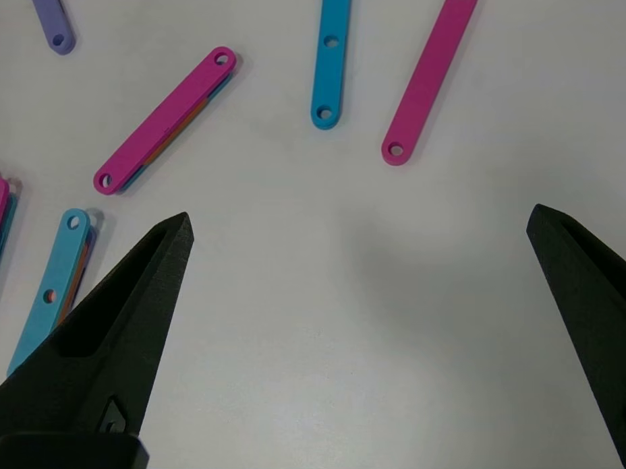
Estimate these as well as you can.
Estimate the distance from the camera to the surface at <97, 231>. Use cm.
30.2 cm
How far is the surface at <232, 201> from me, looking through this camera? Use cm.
28.5 cm
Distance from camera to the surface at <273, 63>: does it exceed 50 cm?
no
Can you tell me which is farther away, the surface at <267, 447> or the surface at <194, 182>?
the surface at <194, 182>
